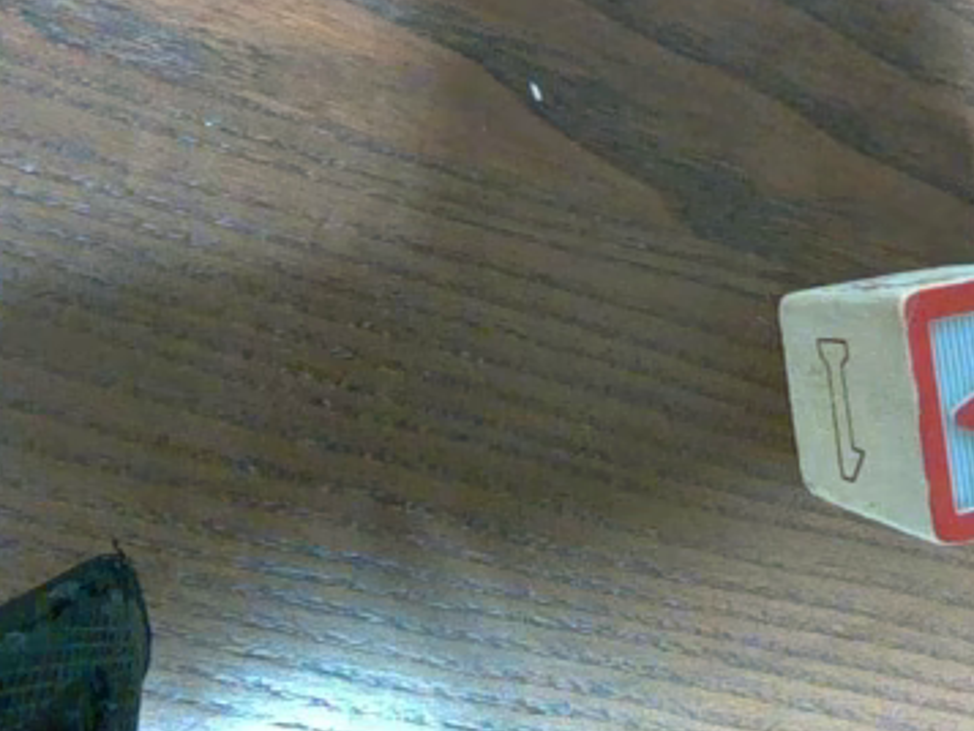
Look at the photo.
Input: Give the end-effector-frame move to the block @ (956, 361), all three parts. Report lengths in cm. Roughly is fine. Answer in JSON. Use signs: + is left and up and forward.
Output: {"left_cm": -4, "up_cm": 2, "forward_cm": 2}
